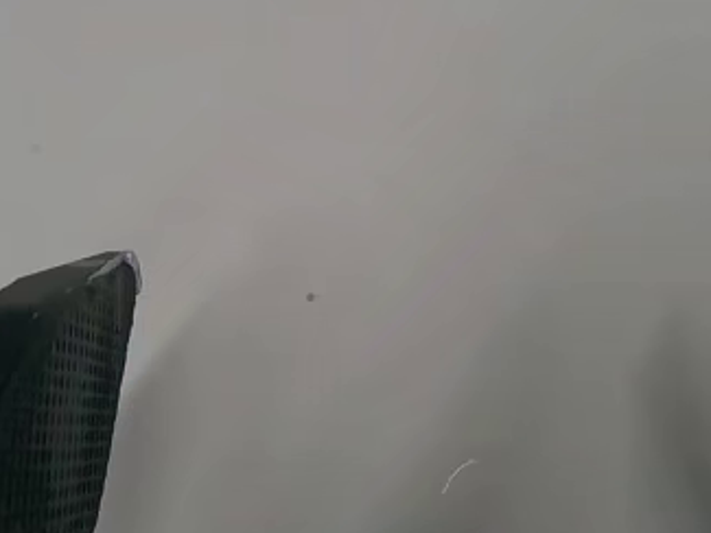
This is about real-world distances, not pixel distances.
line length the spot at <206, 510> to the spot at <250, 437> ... 1 cm
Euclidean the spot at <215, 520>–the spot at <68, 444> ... 4 cm
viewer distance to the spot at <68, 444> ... 8 cm
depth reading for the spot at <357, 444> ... 12 cm
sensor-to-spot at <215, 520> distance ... 12 cm
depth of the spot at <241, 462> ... 12 cm
